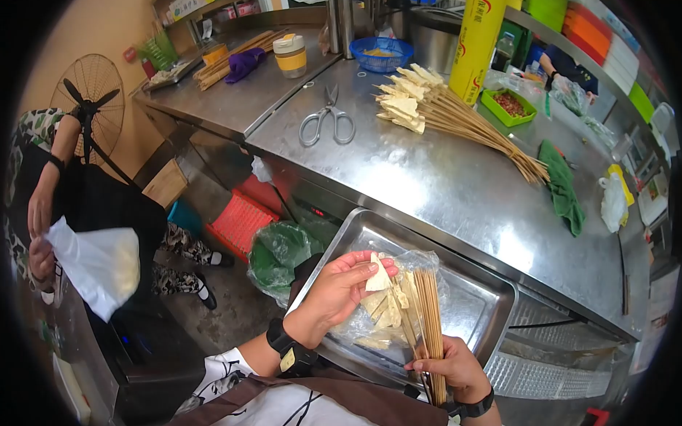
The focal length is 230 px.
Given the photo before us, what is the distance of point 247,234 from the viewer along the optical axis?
888 mm

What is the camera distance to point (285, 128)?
45.7cm

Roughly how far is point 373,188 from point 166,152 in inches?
73.40

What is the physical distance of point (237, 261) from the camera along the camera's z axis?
113.2 cm

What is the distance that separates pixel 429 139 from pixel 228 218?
34.92 inches

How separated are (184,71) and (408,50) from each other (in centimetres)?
99.5

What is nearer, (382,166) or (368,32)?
(382,166)

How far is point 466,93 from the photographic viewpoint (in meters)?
0.418

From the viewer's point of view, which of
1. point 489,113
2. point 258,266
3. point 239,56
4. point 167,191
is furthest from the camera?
point 167,191

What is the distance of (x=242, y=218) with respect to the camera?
0.926m

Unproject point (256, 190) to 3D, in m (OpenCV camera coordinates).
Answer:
(-0.367, -0.096, 0.925)

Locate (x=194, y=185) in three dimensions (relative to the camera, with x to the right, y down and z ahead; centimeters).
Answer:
(-106.4, -19.3, 136.0)

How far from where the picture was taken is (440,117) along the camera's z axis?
0.416 metres

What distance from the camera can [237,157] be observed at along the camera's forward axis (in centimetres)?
105.2

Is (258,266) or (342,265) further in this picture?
(258,266)

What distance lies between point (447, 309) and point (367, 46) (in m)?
0.764

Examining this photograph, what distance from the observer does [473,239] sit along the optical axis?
1.020 feet

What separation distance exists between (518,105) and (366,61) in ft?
1.560

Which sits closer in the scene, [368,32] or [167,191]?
[368,32]

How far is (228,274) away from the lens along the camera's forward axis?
3.684 feet

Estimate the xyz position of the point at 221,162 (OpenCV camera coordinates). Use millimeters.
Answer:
(-675, -280, 1108)

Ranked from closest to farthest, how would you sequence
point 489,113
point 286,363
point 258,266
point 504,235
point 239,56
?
point 286,363 < point 504,235 < point 489,113 < point 239,56 < point 258,266

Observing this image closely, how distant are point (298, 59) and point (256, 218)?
65.8 cm
